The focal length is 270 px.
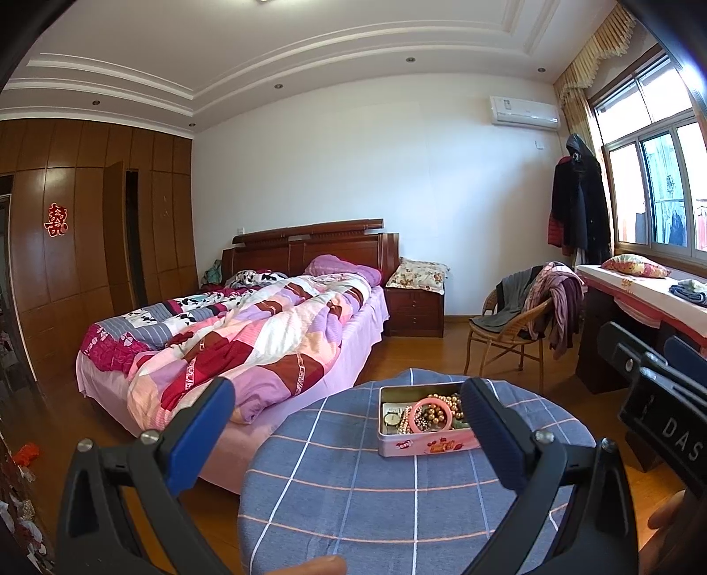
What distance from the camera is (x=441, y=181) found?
7.618 feet

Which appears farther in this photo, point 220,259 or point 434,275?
point 220,259

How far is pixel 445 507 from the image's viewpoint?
10.33 inches

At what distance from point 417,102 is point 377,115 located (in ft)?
1.489

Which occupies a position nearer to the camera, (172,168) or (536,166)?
(536,166)

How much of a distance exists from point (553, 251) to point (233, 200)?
372.3 cm

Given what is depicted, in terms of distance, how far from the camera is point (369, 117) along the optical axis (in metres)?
2.365

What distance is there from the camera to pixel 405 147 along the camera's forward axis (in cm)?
234.3

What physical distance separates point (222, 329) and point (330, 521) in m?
0.931

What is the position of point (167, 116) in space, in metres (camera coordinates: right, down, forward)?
(-2.201, -2.293, 2.206)

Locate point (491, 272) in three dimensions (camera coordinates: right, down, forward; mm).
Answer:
(1425, -280, 2365)

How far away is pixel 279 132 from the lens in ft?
8.784

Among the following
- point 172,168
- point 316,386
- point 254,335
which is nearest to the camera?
point 316,386

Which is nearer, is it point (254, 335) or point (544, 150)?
point (254, 335)

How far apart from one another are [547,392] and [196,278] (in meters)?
4.049

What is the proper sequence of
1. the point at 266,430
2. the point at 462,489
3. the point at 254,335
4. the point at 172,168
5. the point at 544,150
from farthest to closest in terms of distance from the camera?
the point at 172,168 > the point at 544,150 > the point at 254,335 > the point at 266,430 > the point at 462,489

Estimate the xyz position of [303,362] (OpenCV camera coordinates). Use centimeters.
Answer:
(-13.7, 20.2, 87.3)

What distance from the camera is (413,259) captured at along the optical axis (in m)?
2.559

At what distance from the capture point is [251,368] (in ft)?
2.562

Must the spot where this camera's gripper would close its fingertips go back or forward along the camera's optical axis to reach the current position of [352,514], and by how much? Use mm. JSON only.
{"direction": "forward", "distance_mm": 142}

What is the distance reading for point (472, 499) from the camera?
26.3 cm

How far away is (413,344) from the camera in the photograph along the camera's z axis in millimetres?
2211

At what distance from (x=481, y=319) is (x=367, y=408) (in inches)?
48.13

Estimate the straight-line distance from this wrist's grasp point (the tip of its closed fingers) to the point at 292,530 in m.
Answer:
0.280

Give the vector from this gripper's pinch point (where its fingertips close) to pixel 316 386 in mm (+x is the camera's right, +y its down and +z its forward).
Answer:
(-105, 271, 810)

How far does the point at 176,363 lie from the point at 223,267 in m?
2.342

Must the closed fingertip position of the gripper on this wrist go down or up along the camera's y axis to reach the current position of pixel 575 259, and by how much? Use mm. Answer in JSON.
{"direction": "up", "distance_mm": 384}
